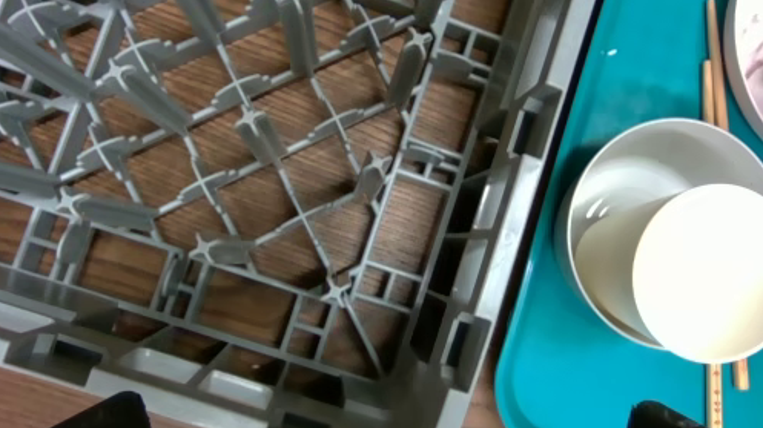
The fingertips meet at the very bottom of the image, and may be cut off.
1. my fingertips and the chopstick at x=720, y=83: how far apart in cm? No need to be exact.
32
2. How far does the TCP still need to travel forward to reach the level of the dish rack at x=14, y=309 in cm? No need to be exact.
10
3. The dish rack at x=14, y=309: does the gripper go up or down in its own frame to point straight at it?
down
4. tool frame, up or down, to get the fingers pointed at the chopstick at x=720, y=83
up
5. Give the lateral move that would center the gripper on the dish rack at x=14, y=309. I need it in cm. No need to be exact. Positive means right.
-16
